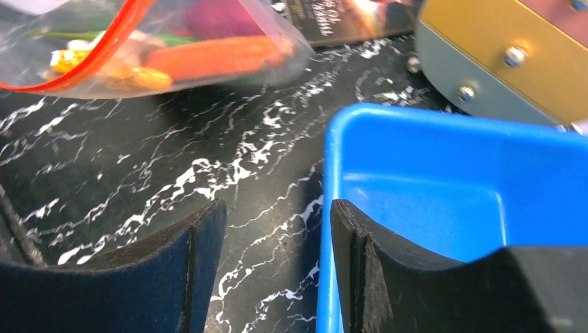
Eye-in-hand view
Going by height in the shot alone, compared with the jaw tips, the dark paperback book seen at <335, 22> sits higher.
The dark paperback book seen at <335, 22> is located 407 millimeters from the end effector's fingertips.
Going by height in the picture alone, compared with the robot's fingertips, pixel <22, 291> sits lower.
